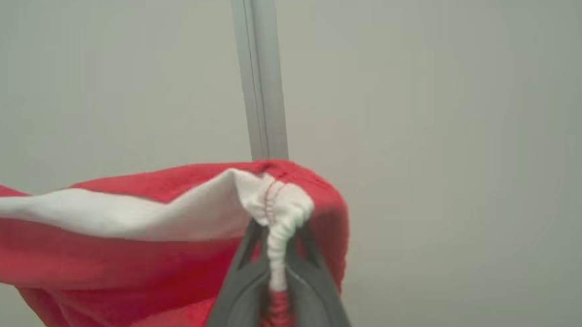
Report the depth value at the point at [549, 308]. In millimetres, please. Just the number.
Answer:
438
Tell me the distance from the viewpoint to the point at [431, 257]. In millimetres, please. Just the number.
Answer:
463
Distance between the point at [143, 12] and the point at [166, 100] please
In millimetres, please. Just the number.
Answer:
133
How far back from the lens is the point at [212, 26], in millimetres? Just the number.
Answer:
480
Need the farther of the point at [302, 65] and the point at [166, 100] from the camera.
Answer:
point at [166, 100]
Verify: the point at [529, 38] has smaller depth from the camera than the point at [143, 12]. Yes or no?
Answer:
Yes
